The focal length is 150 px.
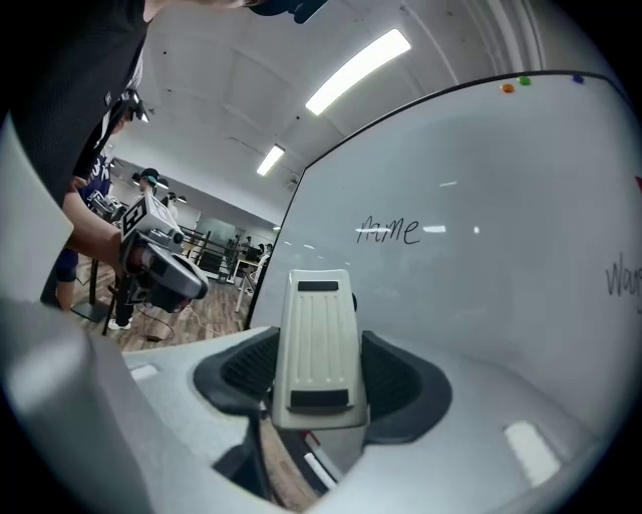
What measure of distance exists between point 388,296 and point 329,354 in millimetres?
169

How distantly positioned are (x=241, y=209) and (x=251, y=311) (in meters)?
4.37

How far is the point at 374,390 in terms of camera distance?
0.207 feet

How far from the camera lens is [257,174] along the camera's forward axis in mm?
4014

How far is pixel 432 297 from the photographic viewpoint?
0.556ft

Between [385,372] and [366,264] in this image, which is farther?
[366,264]

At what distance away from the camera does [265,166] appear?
2.98 metres

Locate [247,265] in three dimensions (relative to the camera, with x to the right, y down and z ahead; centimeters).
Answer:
(-237.1, 30.2, 451.1)

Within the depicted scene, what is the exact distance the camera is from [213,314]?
204.4 cm

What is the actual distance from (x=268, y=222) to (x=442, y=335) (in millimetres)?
5103

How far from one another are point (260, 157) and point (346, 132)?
254.2cm

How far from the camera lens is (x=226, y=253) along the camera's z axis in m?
4.36

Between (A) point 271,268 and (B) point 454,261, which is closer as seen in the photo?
(B) point 454,261

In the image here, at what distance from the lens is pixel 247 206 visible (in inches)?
164.62

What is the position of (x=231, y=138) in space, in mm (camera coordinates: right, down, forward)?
(-2342, -3039, 2975)

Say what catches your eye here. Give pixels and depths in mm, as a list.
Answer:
- eraser (319,341): 87 mm

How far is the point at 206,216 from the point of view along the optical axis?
4310 millimetres

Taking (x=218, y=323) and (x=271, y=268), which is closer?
(x=271, y=268)
